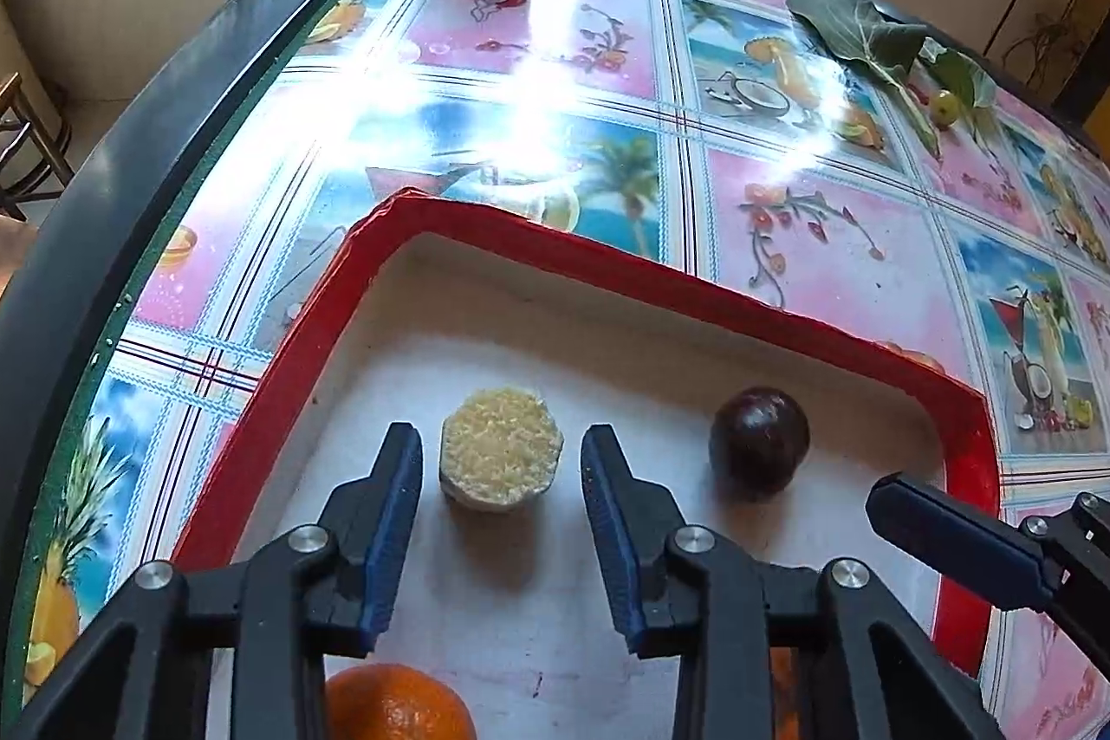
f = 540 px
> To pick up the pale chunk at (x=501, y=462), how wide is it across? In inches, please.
1 in
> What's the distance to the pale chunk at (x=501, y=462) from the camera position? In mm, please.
105 mm
